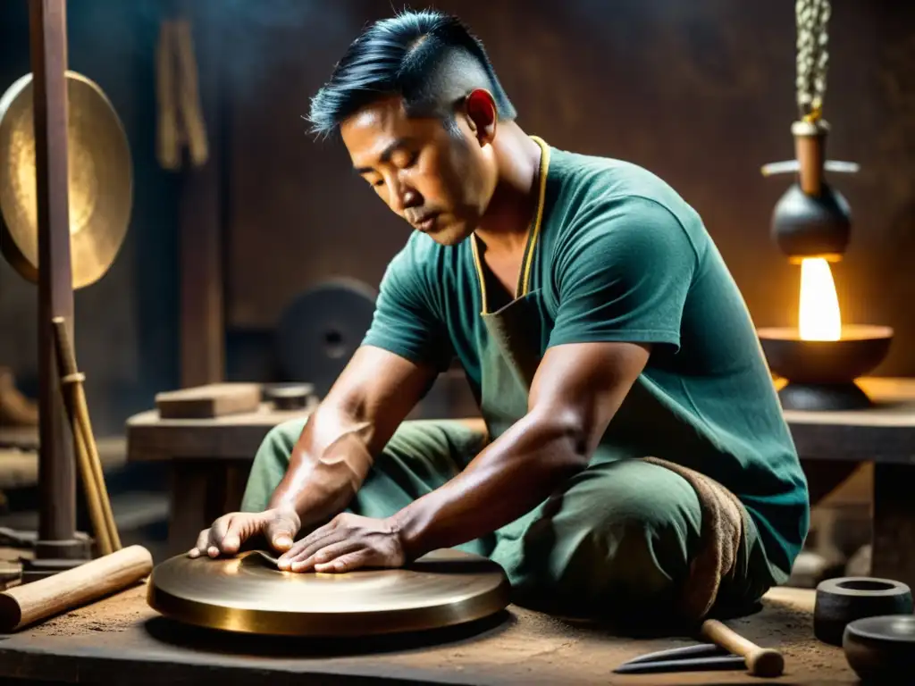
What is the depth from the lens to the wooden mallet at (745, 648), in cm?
294.1
